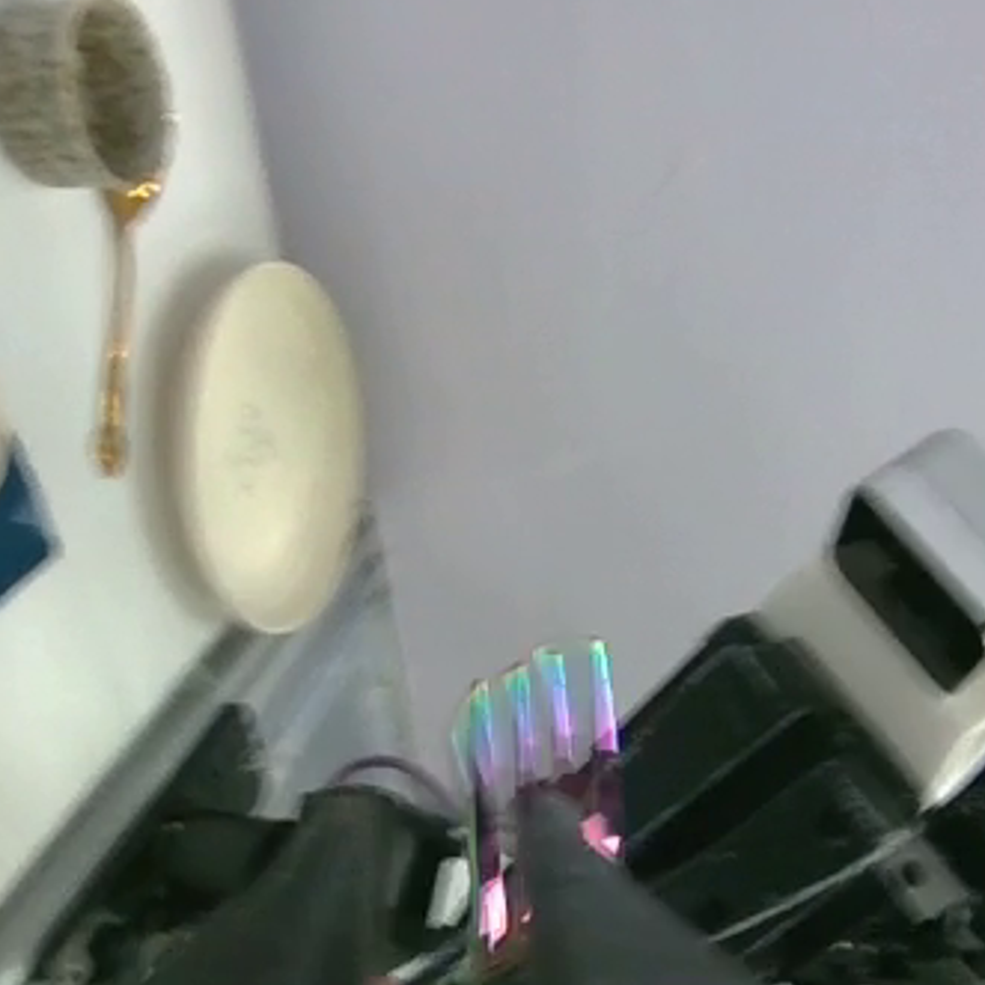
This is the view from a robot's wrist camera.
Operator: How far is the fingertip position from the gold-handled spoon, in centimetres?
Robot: 44.0
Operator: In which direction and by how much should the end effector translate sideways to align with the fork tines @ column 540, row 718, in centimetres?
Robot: 1.2 to the right
